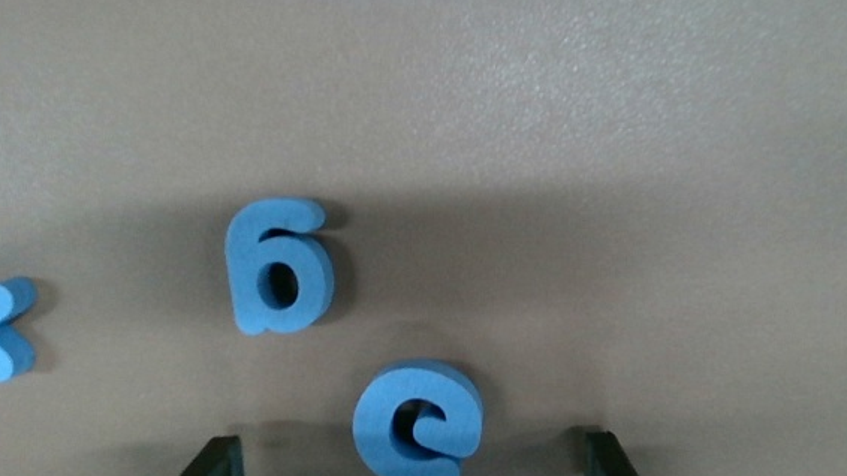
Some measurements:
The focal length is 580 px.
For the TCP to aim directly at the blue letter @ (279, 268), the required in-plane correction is 3.3 cm left and 5.3 cm up.
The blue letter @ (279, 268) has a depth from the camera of 14.4 cm.
